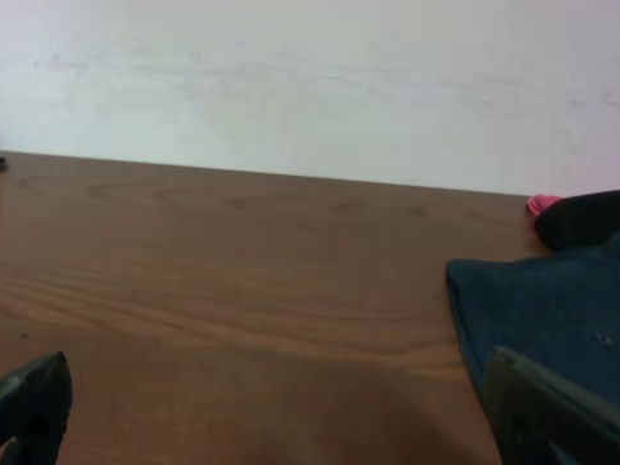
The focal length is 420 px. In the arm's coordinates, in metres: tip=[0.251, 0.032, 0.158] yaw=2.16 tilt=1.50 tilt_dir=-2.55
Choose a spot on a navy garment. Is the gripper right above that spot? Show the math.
Navy garment: at (584, 308)
Going straight down, the gripper lands: below the picture
Error right in the picture: about 0.258 m
Error up in the picture: about 0.209 m
Picture right, in the arm's axes = (cos(yaw), sin(yaw)) = (cos(2.16), sin(2.16)) = (-0.556, 0.831)
Picture up, in the arm's axes = (-sin(yaw), cos(yaw)) = (-0.831, -0.556)
Move = error right * picture right + error up * picture up = 0.258 * (-0.556, 0.831) + 0.209 * (-0.831, -0.556) = (-0.317, 0.098) m
Target = tip + move = (0.251, 0.032) + (-0.317, 0.098) = (-0.066, 0.130) m
Distance to move = sqrt((-0.317)^2 + 0.098^2) = 0.332 m
Lined up (within 0.02 m)? 0.332 >= 0.02, so no
